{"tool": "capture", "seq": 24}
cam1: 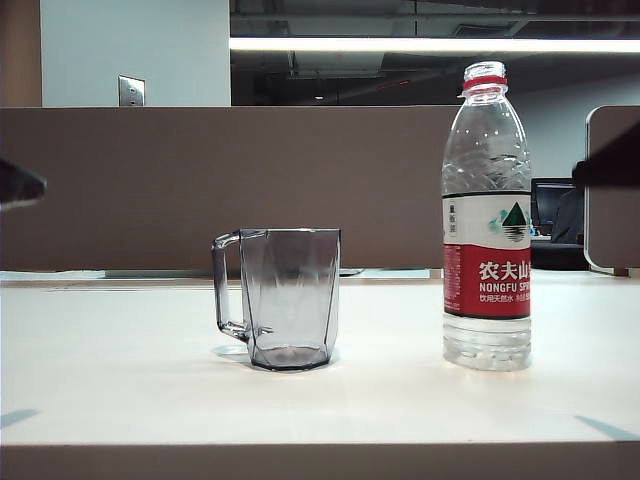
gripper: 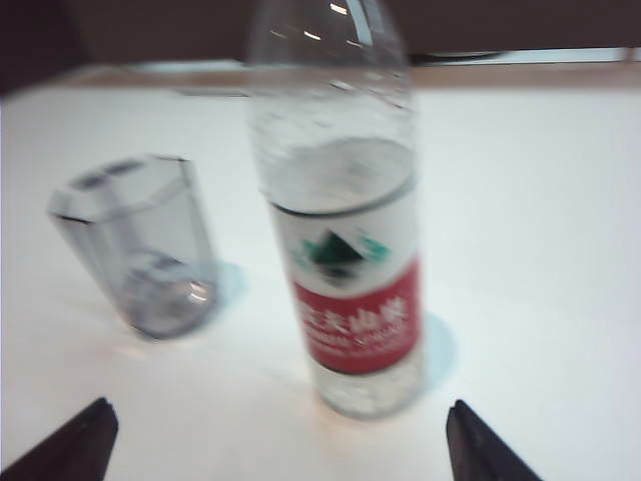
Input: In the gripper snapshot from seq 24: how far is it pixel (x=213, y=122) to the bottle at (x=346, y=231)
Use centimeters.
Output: approx. 53.6 cm
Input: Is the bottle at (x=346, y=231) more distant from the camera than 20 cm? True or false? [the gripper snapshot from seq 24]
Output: false
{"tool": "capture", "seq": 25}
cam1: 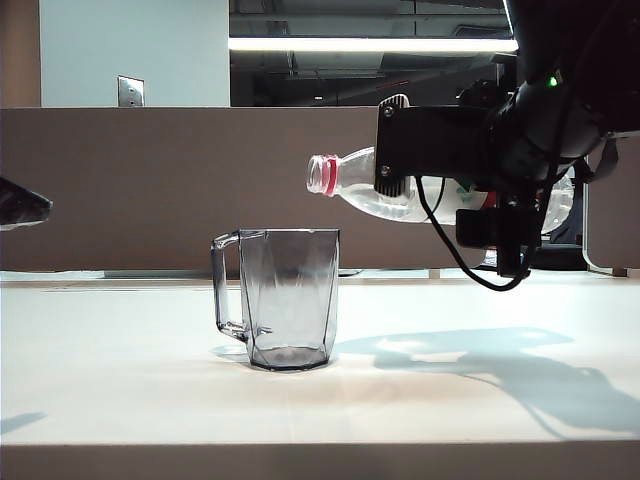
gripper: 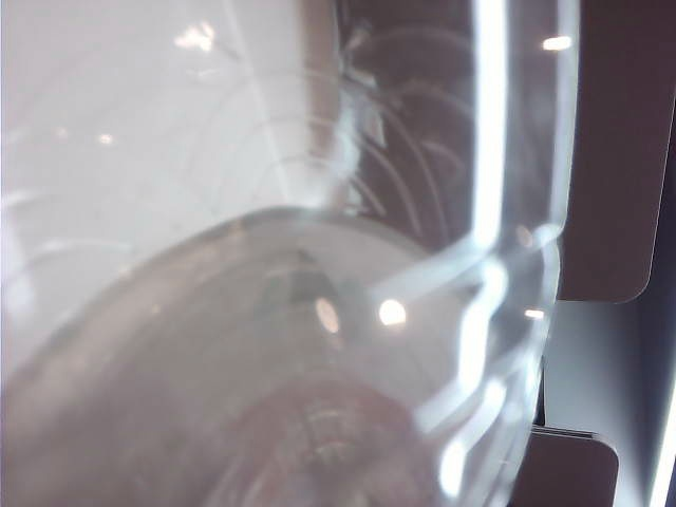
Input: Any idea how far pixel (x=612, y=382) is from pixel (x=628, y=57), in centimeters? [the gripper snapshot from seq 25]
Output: approx. 131.4 cm
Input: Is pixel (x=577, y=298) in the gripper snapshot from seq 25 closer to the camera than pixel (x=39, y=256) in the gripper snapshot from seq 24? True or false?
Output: false
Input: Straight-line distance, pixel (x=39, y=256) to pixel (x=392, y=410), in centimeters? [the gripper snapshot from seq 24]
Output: approx. 35.9 cm
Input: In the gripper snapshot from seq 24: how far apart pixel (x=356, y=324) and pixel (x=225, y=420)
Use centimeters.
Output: approx. 10.5 cm
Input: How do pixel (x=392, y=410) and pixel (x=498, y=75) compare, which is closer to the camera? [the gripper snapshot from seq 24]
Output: pixel (x=392, y=410)
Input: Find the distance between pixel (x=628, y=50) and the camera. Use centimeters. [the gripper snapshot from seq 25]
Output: approx. 44.6 cm
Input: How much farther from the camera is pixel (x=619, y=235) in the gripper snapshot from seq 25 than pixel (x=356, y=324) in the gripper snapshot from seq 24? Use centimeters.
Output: 31.4 cm
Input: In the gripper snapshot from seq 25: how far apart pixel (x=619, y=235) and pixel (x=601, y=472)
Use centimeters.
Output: approx. 32.7 cm
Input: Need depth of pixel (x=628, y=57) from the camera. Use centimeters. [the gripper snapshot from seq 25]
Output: approx. 44.8 cm
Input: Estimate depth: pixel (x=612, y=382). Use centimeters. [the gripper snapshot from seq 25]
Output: approx. 148.4 cm
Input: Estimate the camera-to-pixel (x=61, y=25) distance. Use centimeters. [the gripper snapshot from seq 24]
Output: approx. 96.4 cm
